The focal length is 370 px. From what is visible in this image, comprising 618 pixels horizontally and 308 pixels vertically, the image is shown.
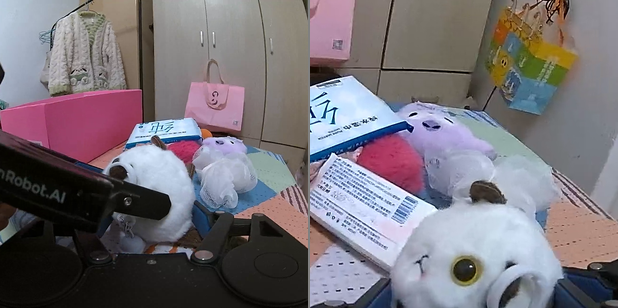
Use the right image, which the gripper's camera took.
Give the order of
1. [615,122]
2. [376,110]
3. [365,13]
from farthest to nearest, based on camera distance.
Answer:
[365,13] → [615,122] → [376,110]

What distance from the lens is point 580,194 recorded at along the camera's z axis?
1.112 feet

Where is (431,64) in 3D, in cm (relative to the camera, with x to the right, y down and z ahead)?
(-10.8, -30.0, 119.0)

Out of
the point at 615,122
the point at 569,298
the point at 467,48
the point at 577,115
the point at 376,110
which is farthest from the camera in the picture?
the point at 467,48

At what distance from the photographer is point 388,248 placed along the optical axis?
183mm

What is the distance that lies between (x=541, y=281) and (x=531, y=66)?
30.66 inches

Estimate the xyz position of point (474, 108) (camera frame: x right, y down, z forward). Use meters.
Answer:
(0.036, -0.160, 1.277)

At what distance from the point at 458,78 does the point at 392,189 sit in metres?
1.107

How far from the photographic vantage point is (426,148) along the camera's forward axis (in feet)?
0.959

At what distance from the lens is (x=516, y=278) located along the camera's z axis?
126 mm

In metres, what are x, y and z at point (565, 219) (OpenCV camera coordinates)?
(0.084, 0.053, 0.291)

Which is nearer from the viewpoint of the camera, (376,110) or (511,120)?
(376,110)

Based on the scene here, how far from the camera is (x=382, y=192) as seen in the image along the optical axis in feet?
0.658

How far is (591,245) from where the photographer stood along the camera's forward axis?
266mm

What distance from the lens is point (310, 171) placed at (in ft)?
0.687

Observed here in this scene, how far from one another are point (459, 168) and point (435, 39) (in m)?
0.998

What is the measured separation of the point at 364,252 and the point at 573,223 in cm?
17.7

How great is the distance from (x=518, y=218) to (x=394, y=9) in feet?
3.349

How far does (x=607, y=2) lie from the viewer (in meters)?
0.774

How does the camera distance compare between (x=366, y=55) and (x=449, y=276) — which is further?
(x=366, y=55)

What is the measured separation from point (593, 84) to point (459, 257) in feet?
2.555

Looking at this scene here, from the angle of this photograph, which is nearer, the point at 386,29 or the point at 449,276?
the point at 449,276

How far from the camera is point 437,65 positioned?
1.203 m
